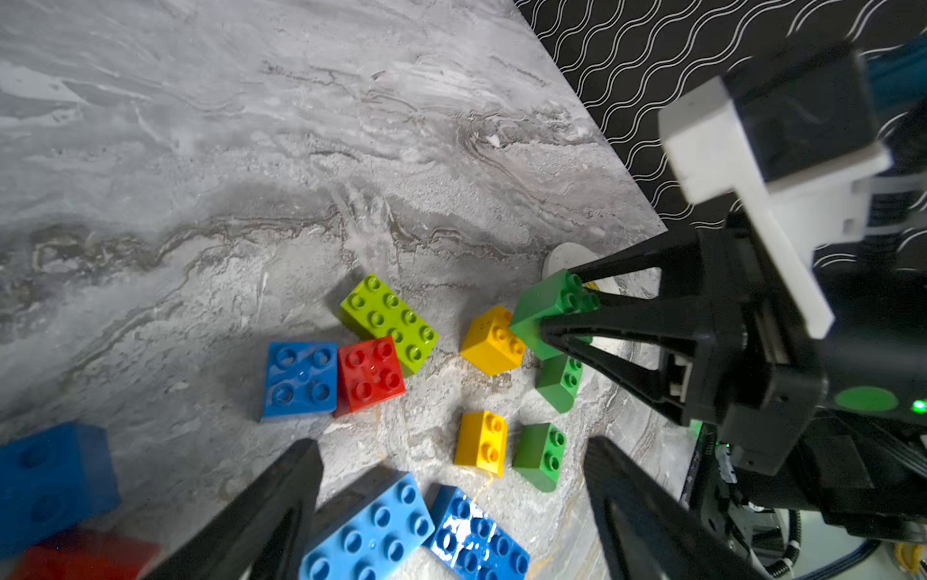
(1) Which of the blue square brick near 78,476 or the lime oblong brick near 381,317 would come nearer the other if slid leftward in the camera's view? Answer in JSON.
Solution: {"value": "the lime oblong brick"}
(2) With zero at the image's left edge, would a horizontal ruler reading at the blue square brick near 78,476 exceed one at the green square brick near 542,443? Answer in JSON.
Solution: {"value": "no"}
(3) After turning this image a quarter turn clockwise, is the green square brick near 542,443 above or below the lime oblong brick near 381,317? Answer in JSON.
Solution: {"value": "below"}
(4) Flicking between left and right images of a stereo camera here, which would appear to jump more: the lime oblong brick near 381,317 or the blue square brick near 78,476? Answer in JSON.
Solution: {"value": "the blue square brick"}
